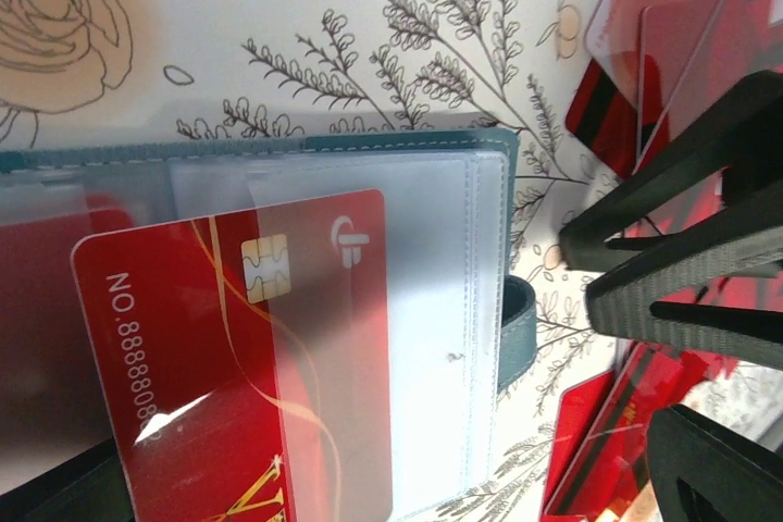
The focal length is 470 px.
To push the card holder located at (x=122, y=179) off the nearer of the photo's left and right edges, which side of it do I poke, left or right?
Right
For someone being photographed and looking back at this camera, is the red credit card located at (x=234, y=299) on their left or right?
Right
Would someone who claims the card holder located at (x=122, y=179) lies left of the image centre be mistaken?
No
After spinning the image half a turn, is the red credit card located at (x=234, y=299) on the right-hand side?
Yes
